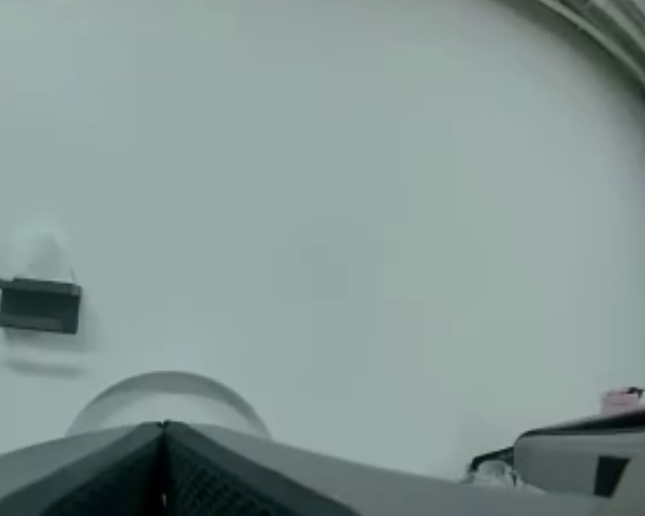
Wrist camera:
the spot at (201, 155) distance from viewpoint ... 72.0 centimetres.
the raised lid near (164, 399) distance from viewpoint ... 45.2 centimetres.
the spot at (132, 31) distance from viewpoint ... 70.6 centimetres.
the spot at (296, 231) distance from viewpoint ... 78.6 centimetres.
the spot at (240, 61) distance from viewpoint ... 82.3 centimetres.
